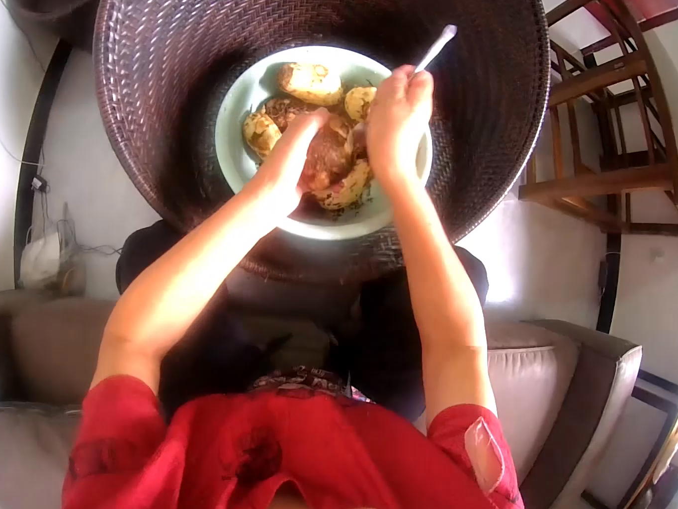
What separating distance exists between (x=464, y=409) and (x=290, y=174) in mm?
294

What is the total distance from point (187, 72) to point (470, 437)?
0.562 meters

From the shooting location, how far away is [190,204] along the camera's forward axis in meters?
0.398

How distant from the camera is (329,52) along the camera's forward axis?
379 millimetres

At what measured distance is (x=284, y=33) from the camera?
44.2 cm

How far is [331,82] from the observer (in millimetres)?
388

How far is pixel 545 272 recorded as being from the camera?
1029 millimetres

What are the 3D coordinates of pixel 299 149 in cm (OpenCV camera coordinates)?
(-3.9, -10.6, 29.4)

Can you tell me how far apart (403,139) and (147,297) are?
30.2 cm

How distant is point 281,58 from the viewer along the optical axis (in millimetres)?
359

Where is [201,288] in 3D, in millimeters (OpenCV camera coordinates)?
(-146, 36, 302)

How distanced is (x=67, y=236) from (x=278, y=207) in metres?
0.836

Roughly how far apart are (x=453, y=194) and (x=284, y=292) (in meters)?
0.503

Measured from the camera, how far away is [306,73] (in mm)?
362

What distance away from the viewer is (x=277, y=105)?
40.4cm

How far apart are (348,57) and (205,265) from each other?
1.182 ft

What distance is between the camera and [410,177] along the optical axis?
300mm

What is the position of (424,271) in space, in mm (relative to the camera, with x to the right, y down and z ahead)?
(95, 18, 329)
